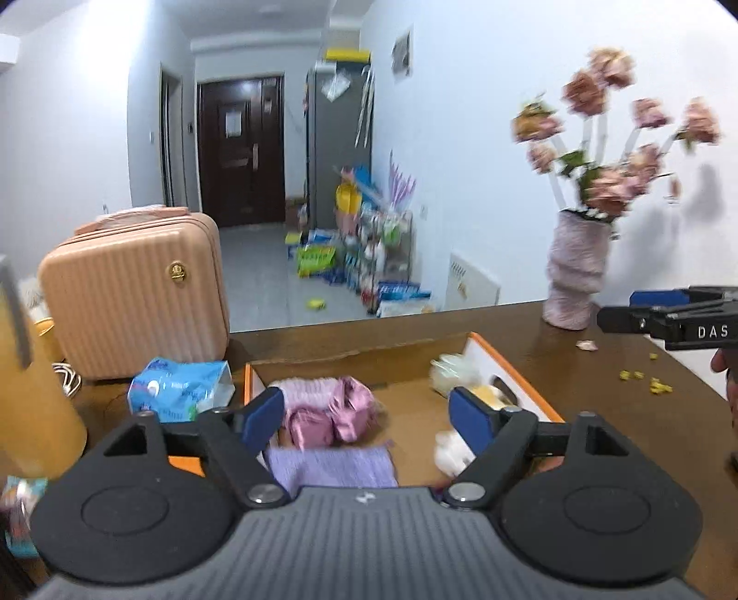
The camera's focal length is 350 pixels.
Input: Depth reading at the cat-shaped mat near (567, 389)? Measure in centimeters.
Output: I don't see any cat-shaped mat in this image.
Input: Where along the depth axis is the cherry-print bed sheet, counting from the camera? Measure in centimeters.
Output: I can't find the cherry-print bed sheet in this picture.
Input: Point to a pink fluffy cloth.
Output: (306, 385)
Input: Point to a blue tissue pack.
Output: (177, 390)
Input: Point to a pink suitcase, then give the depth in centimeters.
Output: (133, 286), 40.1 cm
